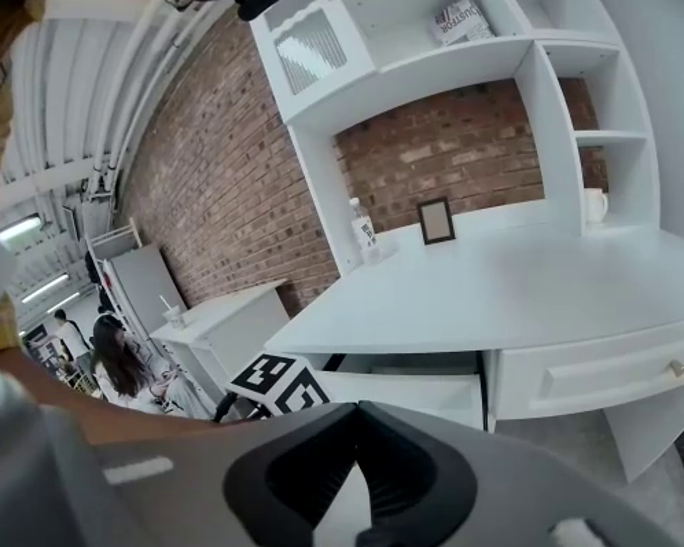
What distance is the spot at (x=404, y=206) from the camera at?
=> 78.4 centimeters
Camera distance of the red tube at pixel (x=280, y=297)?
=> This image doesn't seem to have a red tube in it.
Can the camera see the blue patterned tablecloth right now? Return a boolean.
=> False
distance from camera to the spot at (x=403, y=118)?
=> 66.3 centimeters
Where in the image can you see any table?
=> (x=534, y=289)
